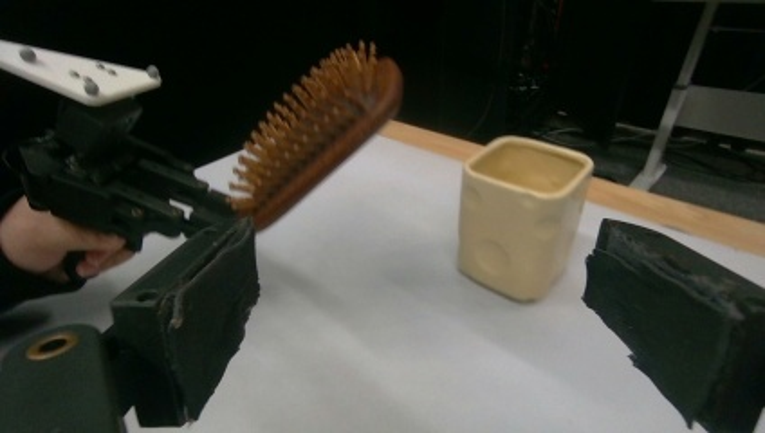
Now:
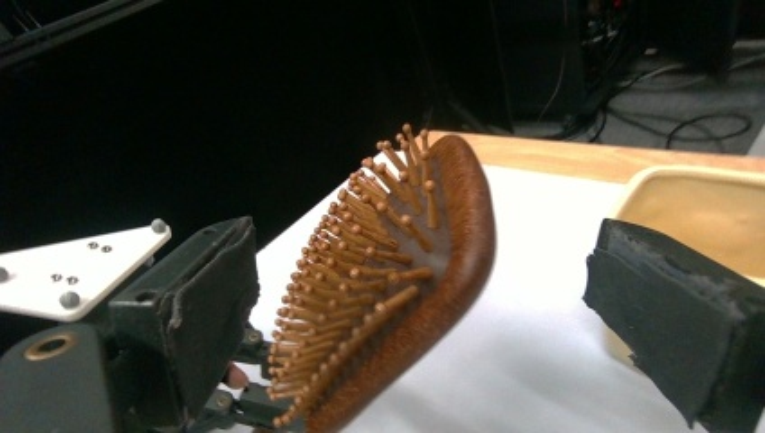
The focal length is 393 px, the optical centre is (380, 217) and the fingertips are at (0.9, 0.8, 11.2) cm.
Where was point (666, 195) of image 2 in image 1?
[515, 161]
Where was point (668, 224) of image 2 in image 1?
[513, 182]
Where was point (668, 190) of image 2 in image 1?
[516, 157]
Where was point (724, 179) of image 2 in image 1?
[547, 151]
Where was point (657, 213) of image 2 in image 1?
[508, 173]
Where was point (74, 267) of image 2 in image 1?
[88, 73]
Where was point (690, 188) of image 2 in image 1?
[528, 156]
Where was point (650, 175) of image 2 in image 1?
[504, 143]
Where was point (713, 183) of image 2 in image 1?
[542, 153]
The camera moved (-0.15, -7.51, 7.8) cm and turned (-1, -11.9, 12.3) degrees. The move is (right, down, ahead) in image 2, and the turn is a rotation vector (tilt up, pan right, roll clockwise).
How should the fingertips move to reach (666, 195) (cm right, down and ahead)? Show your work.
Same point in image 1: (515, 161)
Lens distortion: small
Corrected for the turn = (515, 161) rotated by (1, 11.9, -12.3) degrees = (597, 109)
Shift in y = 109 − 195 = -86 px
Pixels from centre = 109 − 217 = -108 px
Depth = (focal length × move down − pixels from centre × move ahead) ÷ shift = (393 × (-7.51) − (-108) × 7.8) ÷ (-86) = (-2951.43 − (-842.4)) ÷ (-86) = -2109.03 ÷ (-86) = 24.5 cm
Right of the camera ≈ 18.0 cm
Down from the camera ≈ -1.4 cm
From the fingertips = (right, down, depth) − fingertips = (18.0, -1.4, 24.5) − (0.9, 0.8, 11.2) = (17.1, -2.2, 13.3) cm
Between the fingers? no
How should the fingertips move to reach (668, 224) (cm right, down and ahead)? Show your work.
Same point in image 1: (513, 182)
Lens distortion: small
Corrected for the turn = (513, 182) rotated by (1, 11.9, -12.3) degrees = (599, 132)
Shift in y = 132 − 224 = -92 px
Pixels from centre = 132 − 217 = -85 px
Depth = (focal length × move down − pixels from centre × move ahead) ÷ shift = (393 × (-7.51) − (-85) × 7.8) ÷ (-92) = (-2951.43 − (-663)) ÷ (-92) = -2288.43 ÷ (-92) = 24.9 cm
Right of the camera ≈ 18.4 cm
Down from the camera ≈ 0.5 cm
From the fingertips = (right, down, depth) − fingertips = (18.4, 0.5, 24.9) − (0.9, 0.8, 11.2) = (17.5, -0.3, 13.7) cm
Between the fingers? no
